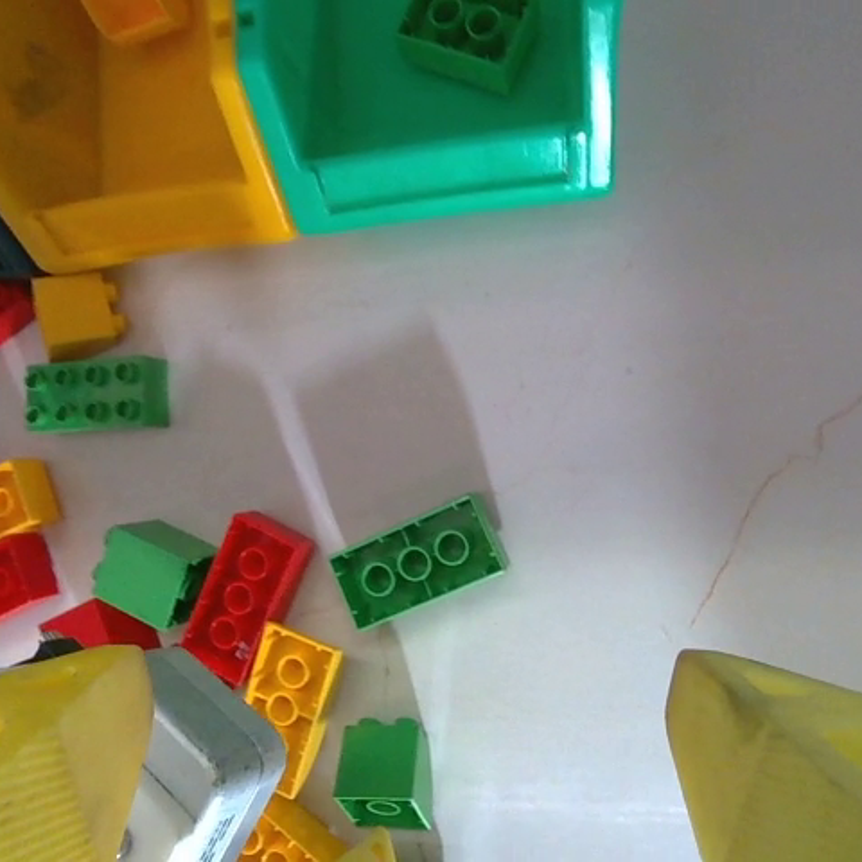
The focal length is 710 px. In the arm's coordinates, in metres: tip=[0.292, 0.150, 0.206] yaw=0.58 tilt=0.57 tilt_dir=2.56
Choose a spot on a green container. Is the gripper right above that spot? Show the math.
Green container: at (422, 162)
Where the gripper would land: (530, 541)
Gap right in the picture ≈ -0.033 m
Gap up in the picture ≈ 0.138 m
Picture right, in the arm's axes = (cos(yaw), sin(yaw)) = (cos(0.58), sin(0.58)) = (0.836, 0.548)
Picture up, in the arm's axes = (-sin(yaw), cos(yaw)) = (-0.548, 0.836)
Move = gap right · picture right + gap up · picture up = -0.033 · (0.836, 0.548) + 0.138 · (-0.548, 0.836) = (-0.103, 0.097) m
Target = tip + move = (0.292, 0.150) + (-0.103, 0.097) = (0.189, 0.247) m
Length of the move = √((-0.103)² + 0.097²) = 0.141 m
Lined up (within 0.02 m)? 0.141 ≥ 0.02, so no
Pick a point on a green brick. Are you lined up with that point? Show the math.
Green brick: at (467, 36)
Where the gripper would land: (530, 541)
Gap right in the picture ≈ -0.020 m
Gap up in the picture ≈ 0.196 m
Picture right, in the arm's axes = (cos(yaw), sin(yaw)) = (cos(0.58), sin(0.58)) = (0.836, 0.548)
Picture up, in the arm's axes = (-sin(yaw), cos(yaw)) = (-0.548, 0.836)
Move = gap right · picture right + gap up · picture up = -0.020 · (0.836, 0.548) + 0.196 · (-0.548, 0.836) = (-0.124, 0.153) m
Target = tip + move = (0.292, 0.150) + (-0.124, 0.153) = (0.168, 0.303) m
Length of the move = √((-0.124)² + 0.153²) = 0.197 m
Lined up (within 0.02 m)? 0.197 ≥ 0.02, so no
